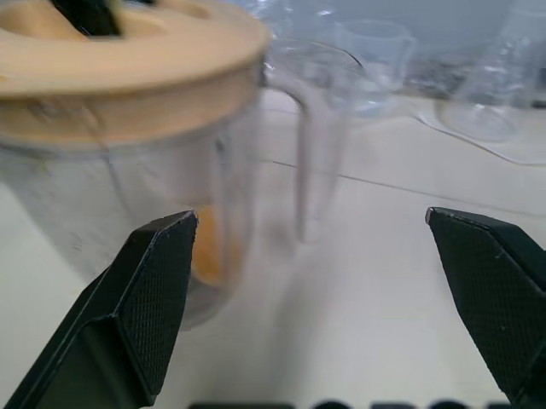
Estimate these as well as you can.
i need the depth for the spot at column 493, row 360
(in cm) 7.3
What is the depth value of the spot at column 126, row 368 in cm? 6.2
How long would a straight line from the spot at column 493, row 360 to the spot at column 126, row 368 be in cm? 7.7
